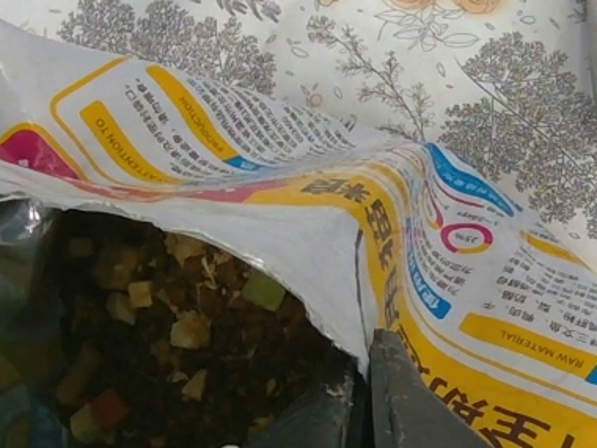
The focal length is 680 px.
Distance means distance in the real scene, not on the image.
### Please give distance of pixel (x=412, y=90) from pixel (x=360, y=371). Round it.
31 centimetres.

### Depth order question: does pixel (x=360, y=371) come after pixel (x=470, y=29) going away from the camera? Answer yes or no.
No.

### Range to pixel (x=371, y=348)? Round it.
13 centimetres.

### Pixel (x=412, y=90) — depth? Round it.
40 centimetres.

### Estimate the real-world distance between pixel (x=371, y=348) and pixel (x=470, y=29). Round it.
31 centimetres.

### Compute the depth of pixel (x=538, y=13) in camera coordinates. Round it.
39 centimetres.

